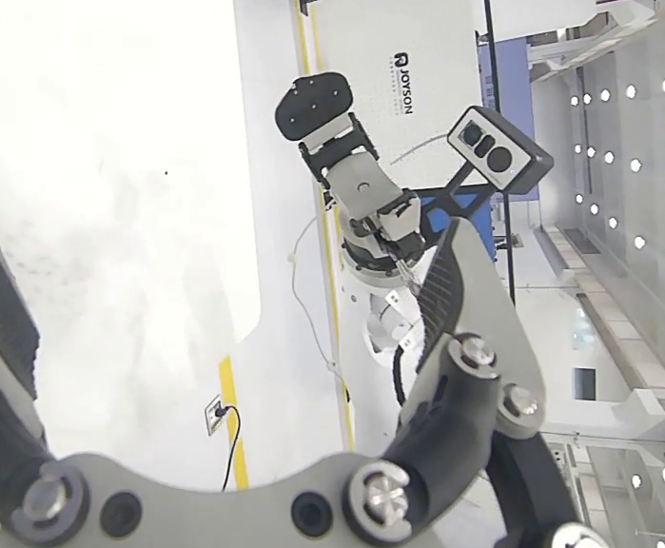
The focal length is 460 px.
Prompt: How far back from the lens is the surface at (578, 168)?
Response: The camera is 9.24 m from the surface at (578, 168).

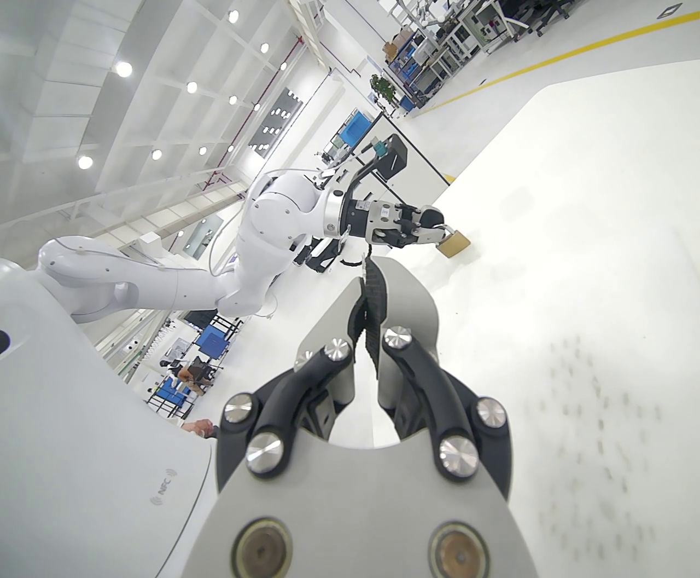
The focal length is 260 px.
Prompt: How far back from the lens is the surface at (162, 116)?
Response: The camera is 3.89 m from the surface at (162, 116).

